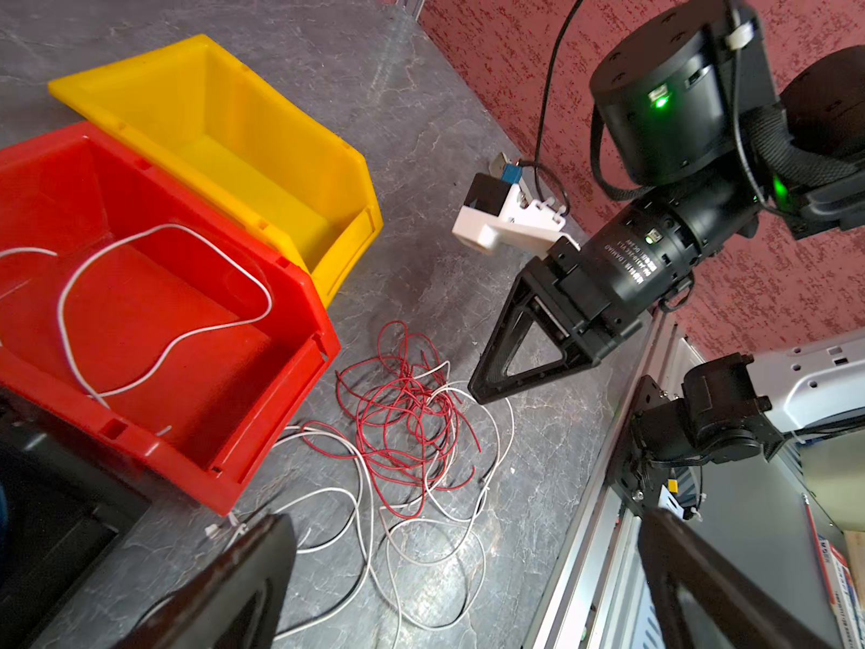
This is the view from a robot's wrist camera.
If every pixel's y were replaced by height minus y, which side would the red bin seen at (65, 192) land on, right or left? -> left
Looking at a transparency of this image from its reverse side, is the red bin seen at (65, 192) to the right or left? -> right
